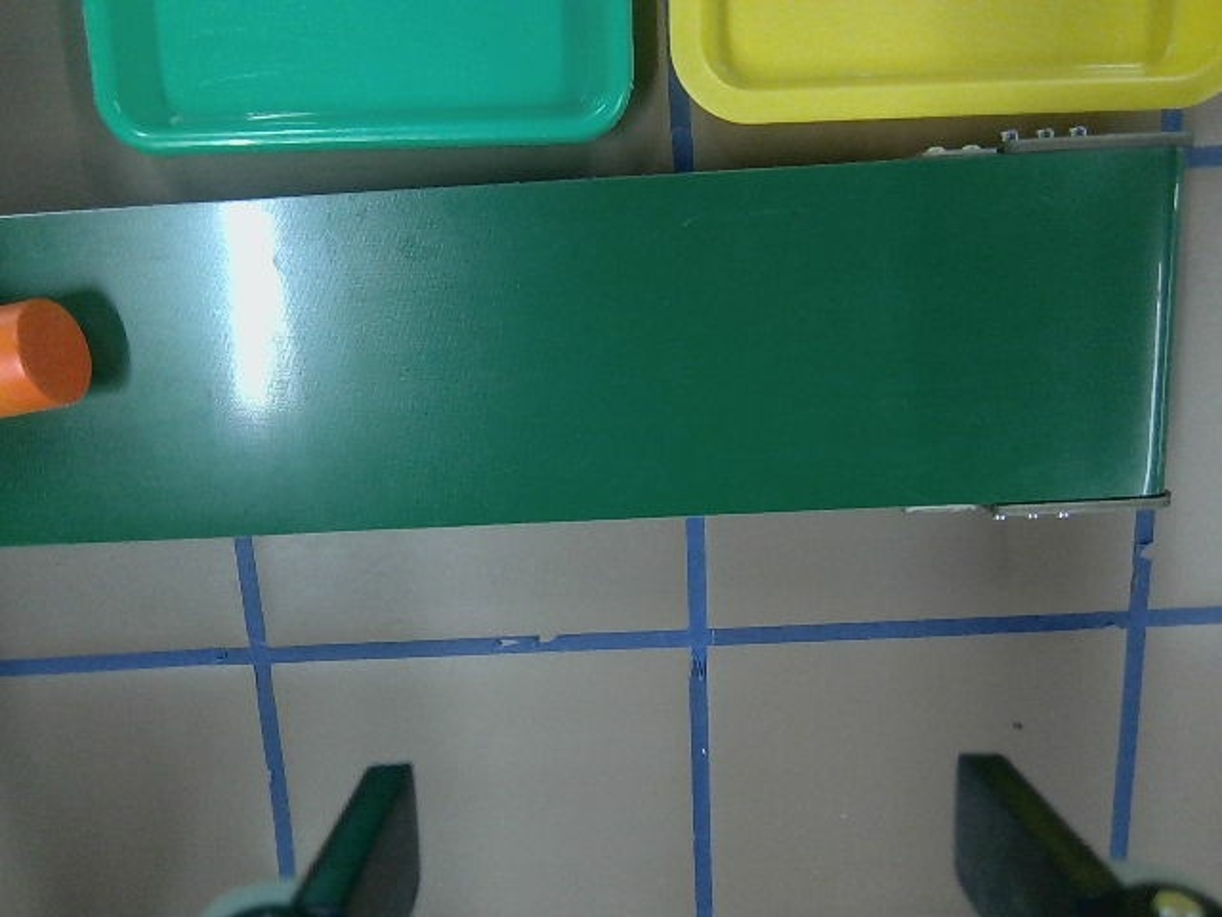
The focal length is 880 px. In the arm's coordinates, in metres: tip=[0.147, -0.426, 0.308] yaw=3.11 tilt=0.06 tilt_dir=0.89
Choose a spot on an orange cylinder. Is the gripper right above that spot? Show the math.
Orange cylinder: at (44, 352)
Spot straight below the gripper: (664, 510)
Gap right in the image ≈ -0.258 m
Gap up in the image ≈ 0.077 m
Image right, in the arm's axes = (cos(yaw), sin(yaw)) = (cos(3.11), sin(3.11)) = (-1.000, 0.032)
Image up, in the arm's axes = (-sin(yaw), cos(yaw)) = (-0.032, -1.000)
Move = gap right · image right + gap up · image up = -0.258 · (-1.000, 0.032) + 0.077 · (-0.032, -1.000) = (0.256, -0.085) m
Goal = tip + move = (0.147, -0.426) + (0.256, -0.085) = (0.403, -0.511) m
Length of the move = √(0.256² + (-0.085)²) = 0.270 m
Lined up (within 0.02 m)? 0.270 ≥ 0.02, so no
